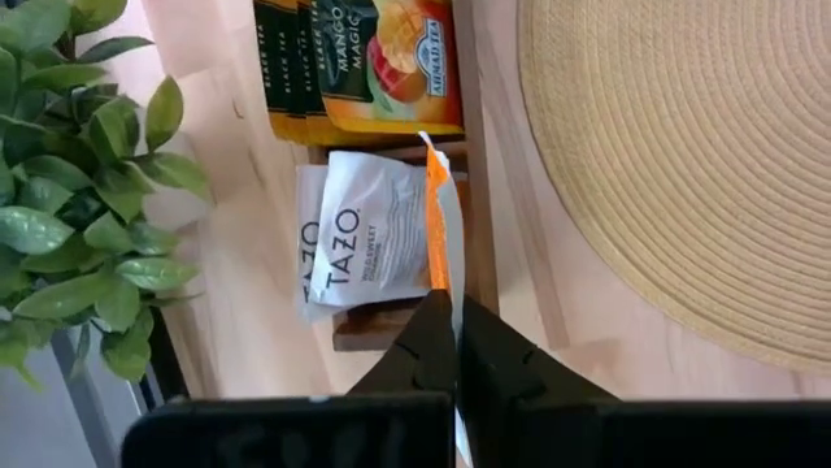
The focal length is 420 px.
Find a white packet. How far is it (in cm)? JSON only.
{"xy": [370, 255], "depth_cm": 18.2}
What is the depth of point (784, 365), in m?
0.219
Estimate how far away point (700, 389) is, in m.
0.227
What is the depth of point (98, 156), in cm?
15.5
